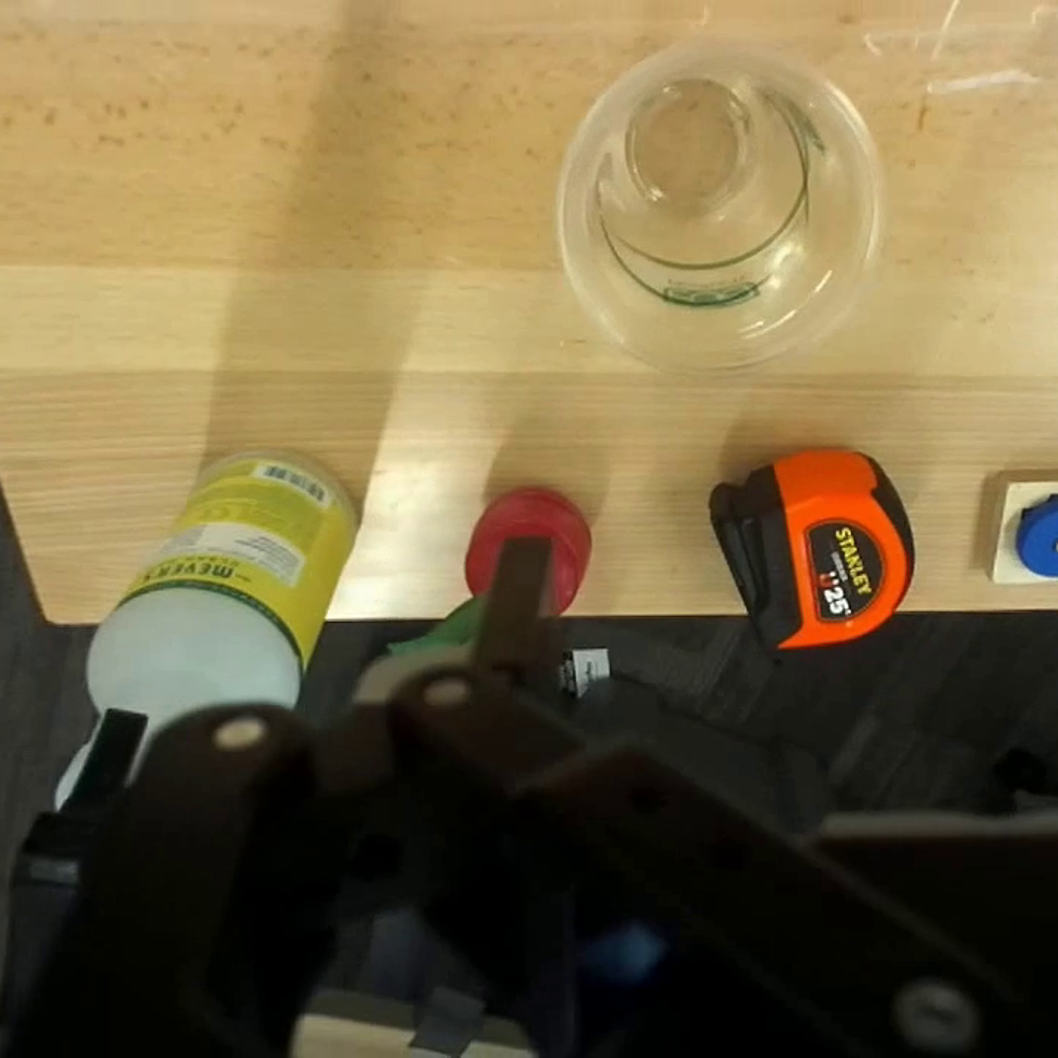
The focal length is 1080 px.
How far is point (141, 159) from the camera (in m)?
0.396
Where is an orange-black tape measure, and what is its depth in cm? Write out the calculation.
Position in the image: (814, 519)
Edges: (784, 458), (856, 636)
Apparent size = √((856 - 784)² + (636 - 458)²) = 192 px
Physical size ≈ 8.3 cm
Distance = focal length · physical size / apparent size = 1080 · 8.3 / 192 = 46.7 cm
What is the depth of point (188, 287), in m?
0.421
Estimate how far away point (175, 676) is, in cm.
34.7
